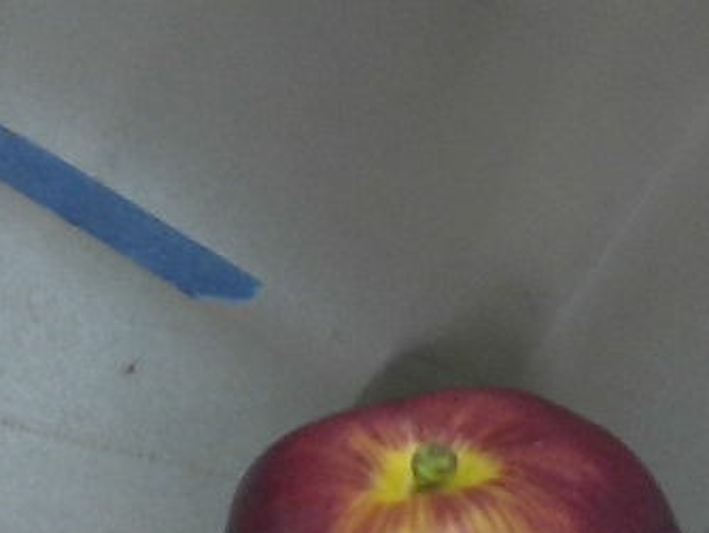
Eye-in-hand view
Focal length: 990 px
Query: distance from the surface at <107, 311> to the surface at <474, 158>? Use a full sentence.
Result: The Euclidean distance from the surface at <107, 311> to the surface at <474, 158> measures 3.0 inches.
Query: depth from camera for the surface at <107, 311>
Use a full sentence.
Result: The camera sees the surface at <107, 311> at a depth of 7.6 inches.
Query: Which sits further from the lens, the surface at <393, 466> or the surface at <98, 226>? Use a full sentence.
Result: Comparing how far the surface at <98, 226> and the surface at <393, 466> are from the camera, the farther is the surface at <98, 226>.
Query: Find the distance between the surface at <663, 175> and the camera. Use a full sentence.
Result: The distance between the lens and the surface at <663, 175> is 6.9 inches.
